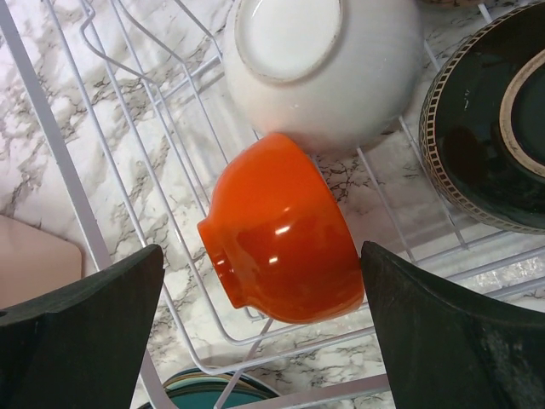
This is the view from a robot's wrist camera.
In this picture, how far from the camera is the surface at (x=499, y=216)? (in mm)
151
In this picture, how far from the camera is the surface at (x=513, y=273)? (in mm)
206
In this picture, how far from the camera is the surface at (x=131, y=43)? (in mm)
309
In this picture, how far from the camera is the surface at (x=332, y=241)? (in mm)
144
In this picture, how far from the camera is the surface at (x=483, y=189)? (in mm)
148
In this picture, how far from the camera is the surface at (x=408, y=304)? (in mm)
95
